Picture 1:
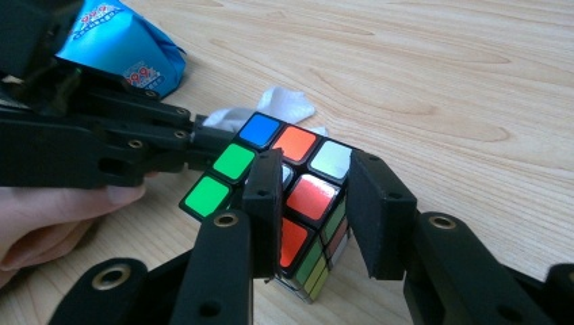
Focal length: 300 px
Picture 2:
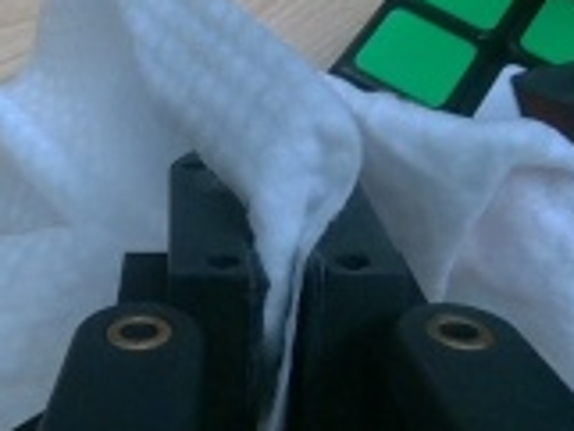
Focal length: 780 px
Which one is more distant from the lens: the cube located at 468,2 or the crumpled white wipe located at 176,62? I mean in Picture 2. cube
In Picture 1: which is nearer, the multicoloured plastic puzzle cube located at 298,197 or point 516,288 point 516,288
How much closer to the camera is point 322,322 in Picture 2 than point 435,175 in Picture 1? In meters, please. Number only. 0.088
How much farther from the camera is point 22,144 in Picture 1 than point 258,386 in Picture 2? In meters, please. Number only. 0.028
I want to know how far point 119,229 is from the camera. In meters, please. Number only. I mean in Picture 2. 0.107
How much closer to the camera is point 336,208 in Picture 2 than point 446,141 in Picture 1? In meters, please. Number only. 0.089
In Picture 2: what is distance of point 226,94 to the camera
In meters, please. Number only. 0.090
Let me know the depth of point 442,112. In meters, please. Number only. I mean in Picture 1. 0.184
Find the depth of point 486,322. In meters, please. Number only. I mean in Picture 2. 0.071
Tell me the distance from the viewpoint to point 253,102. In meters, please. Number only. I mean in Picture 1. 0.226
